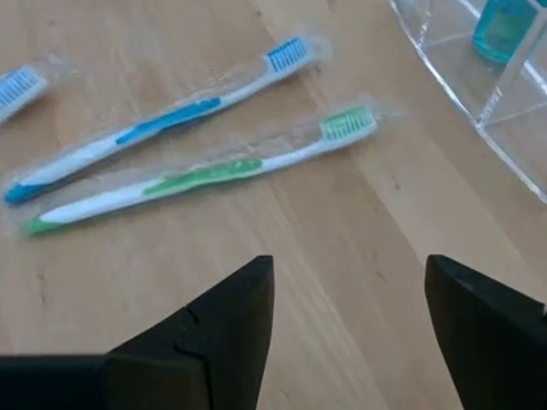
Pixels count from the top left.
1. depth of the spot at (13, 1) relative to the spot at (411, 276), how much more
4.1 inches.
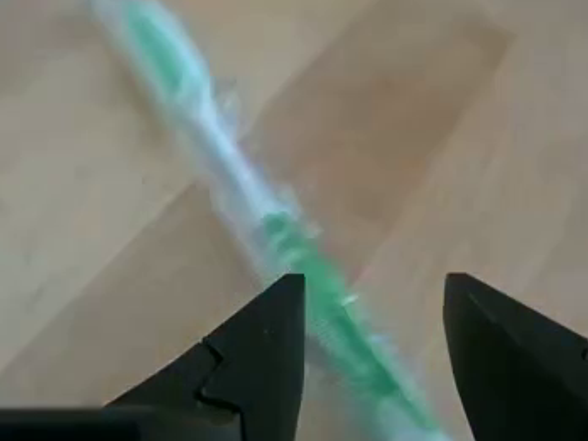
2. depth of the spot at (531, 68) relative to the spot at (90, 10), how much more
1.9 inches.
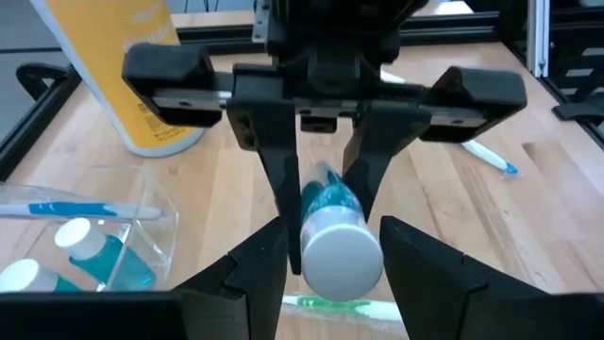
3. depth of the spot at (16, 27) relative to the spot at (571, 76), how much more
75.2 inches.
